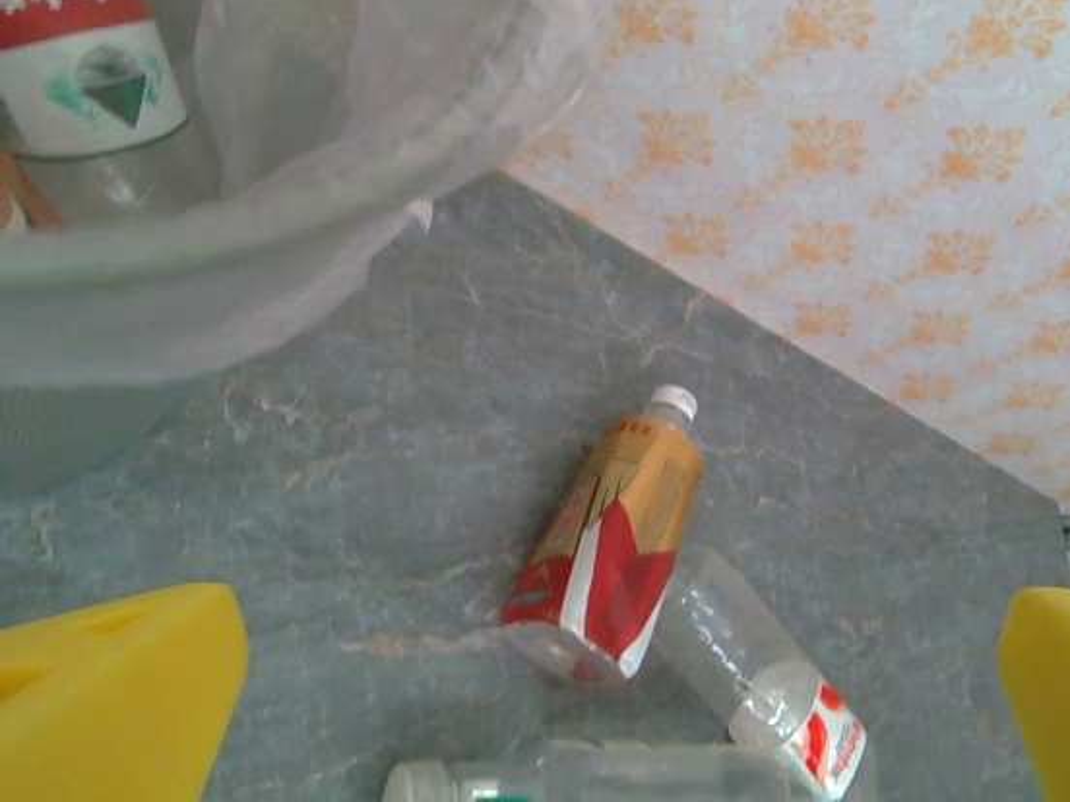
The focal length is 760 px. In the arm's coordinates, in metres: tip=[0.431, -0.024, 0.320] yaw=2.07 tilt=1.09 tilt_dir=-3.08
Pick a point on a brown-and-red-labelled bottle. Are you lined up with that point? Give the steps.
Brown-and-red-labelled bottle: at (588, 593)
Going straight down, the gripper lands at: (154, 696)
Gap right in the picture ≈ 0.168 m
Gap up in the picture ≈ 0.049 m
Picture right, in the arm's axes = (cos(yaw), sin(yaw)) = (cos(2.07), sin(2.07)) = (-0.479, 0.878)
Picture up, in the arm's axes = (-sin(yaw), cos(yaw)) = (-0.878, -0.479)
Move = gap right · picture right + gap up · picture up = 0.168 · (-0.479, 0.878) + 0.049 · (-0.878, -0.479) = (-0.123, 0.124) m
Target = tip + move = (0.431, -0.024) + (-0.123, 0.124) = (0.308, 0.100) m
Length of the move = √((-0.123)² + 0.124²) = 0.175 m
Lined up (within 0.02 m)? 0.175 ≥ 0.02, so no
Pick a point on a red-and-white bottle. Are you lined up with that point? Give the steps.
Red-and-white bottle: at (101, 132)
Going straight down, the gripper lands at: (154, 696)
Gap right in the picture ≈ -0.080 m
Gap up in the picture ≈ 0.175 m
Picture right, in the arm's axes = (cos(yaw), sin(yaw)) = (cos(2.07), sin(2.07)) = (-0.479, 0.878)
Picture up, in the arm's axes = (-sin(yaw), cos(yaw)) = (-0.878, -0.479)
Move = gap right · picture right + gap up · picture up = -0.080 · (-0.479, 0.878) + 0.175 · (-0.878, -0.479) = (-0.115, -0.154) m
Target = tip + move = (0.431, -0.024) + (-0.115, -0.154) = (0.316, -0.178) m
Length of the move = √((-0.115)² + (-0.154)²) = 0.192 m
Lined up (within 0.02 m)? 0.192 ≥ 0.02, so no
